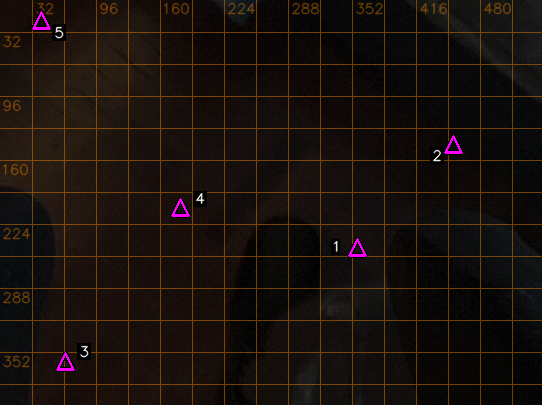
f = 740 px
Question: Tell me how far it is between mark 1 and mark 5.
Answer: 34.4 centimetres

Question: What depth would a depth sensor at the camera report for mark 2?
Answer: 66.7 centimetres

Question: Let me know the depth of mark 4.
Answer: 64.9 centimetres

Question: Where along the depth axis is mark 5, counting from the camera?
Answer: 62.4 centimetres

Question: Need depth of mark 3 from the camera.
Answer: 63.4 centimetres

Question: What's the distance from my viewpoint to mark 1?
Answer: 66.1 centimetres

